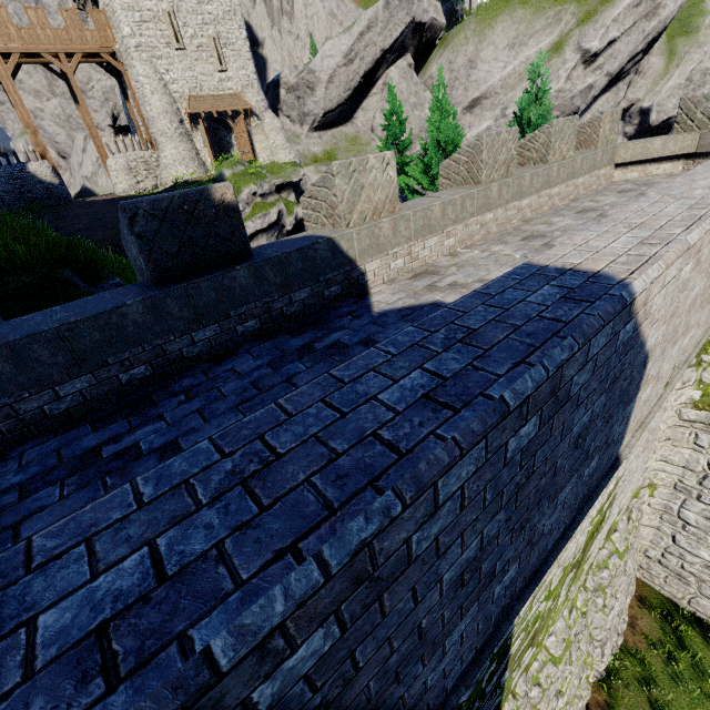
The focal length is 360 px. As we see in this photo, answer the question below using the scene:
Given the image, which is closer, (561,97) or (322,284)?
(322,284)

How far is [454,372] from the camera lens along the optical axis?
6.48 ft

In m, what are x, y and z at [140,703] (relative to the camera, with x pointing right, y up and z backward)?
(-0.56, -0.91, -0.92)

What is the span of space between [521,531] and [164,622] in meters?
2.40

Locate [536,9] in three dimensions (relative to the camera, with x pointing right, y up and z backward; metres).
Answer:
(18.52, 35.29, -36.25)

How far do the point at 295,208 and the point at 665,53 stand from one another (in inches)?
1985

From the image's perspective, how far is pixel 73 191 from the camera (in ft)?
205

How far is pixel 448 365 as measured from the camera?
204cm

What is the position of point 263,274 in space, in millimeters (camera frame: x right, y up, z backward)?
(-1276, 1121, -4949)

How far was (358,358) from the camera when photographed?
88.7 inches

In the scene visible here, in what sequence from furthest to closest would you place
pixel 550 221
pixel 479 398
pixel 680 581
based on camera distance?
pixel 680 581 → pixel 550 221 → pixel 479 398

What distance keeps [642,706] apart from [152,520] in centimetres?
1774

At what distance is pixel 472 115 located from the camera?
130 ft

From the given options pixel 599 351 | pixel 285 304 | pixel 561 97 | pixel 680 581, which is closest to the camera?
pixel 599 351

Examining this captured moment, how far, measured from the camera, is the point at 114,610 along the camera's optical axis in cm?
113

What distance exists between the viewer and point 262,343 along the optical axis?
504 cm

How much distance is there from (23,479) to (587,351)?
15.8 feet

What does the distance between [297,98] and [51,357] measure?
151 ft

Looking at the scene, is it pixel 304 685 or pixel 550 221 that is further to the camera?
pixel 550 221

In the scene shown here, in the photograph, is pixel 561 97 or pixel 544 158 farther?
pixel 561 97

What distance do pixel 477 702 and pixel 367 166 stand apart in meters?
9.21

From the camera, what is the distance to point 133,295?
4242 millimetres

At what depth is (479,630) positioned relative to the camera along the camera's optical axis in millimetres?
2701
